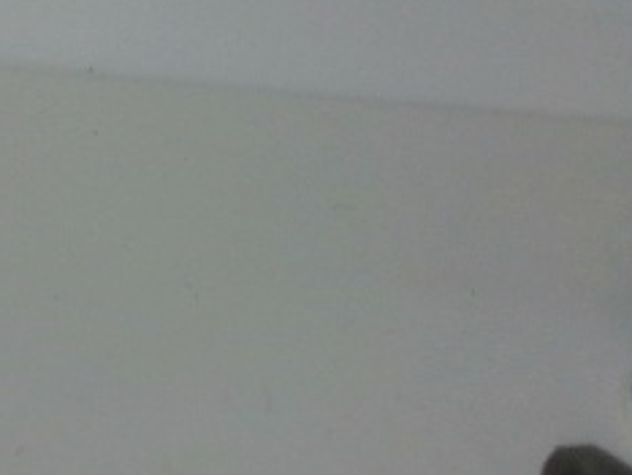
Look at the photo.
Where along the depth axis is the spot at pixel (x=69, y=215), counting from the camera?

0.497 m

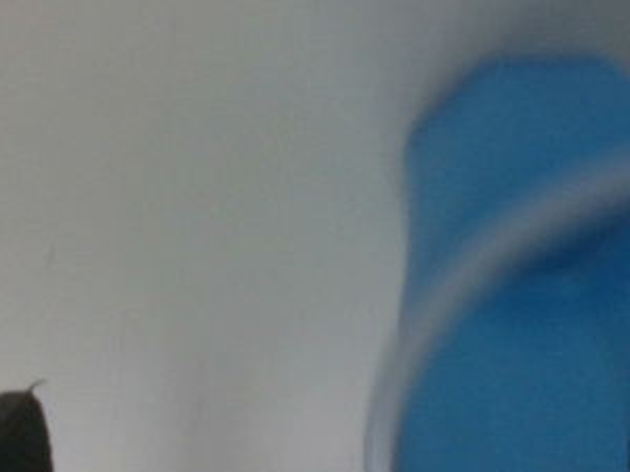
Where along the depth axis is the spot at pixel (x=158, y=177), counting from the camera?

0.176 m

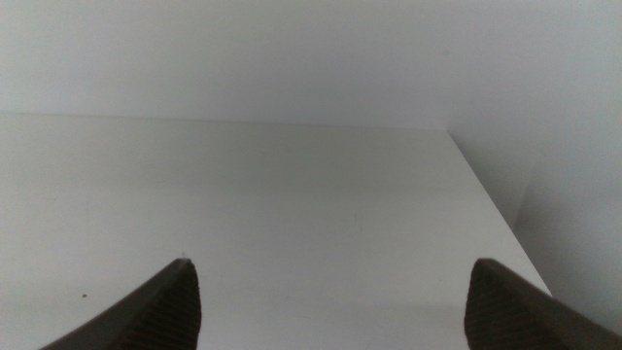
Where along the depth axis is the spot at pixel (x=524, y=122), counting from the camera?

0.641 m

